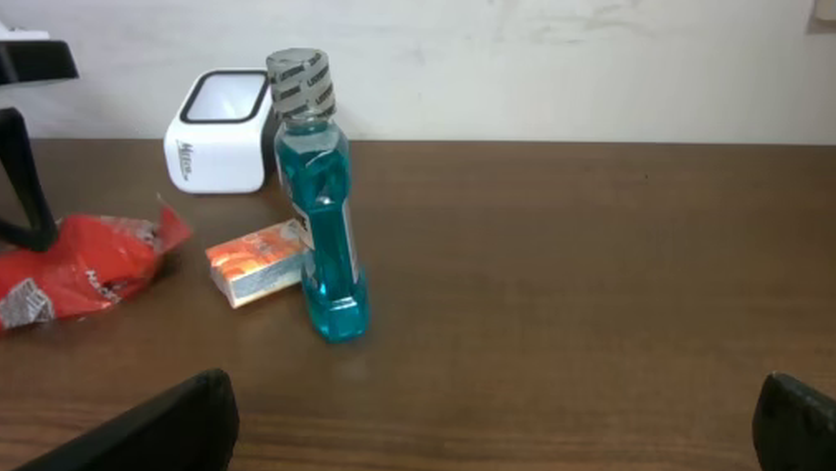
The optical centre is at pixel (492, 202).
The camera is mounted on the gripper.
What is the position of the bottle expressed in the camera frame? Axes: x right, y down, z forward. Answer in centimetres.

[-9.4, -3.0, 27.8]

